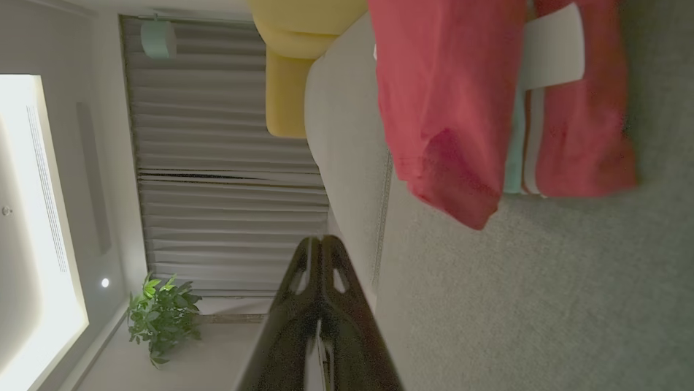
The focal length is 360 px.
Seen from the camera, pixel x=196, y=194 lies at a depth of 374 cm.
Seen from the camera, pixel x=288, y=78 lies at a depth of 266 cm.
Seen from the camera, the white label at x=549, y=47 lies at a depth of 14 cm.
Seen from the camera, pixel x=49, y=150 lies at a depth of 264 cm.
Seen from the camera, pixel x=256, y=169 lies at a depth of 376 cm.
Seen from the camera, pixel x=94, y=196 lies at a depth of 331 cm.
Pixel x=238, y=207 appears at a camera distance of 385 cm.
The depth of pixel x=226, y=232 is 392 cm.
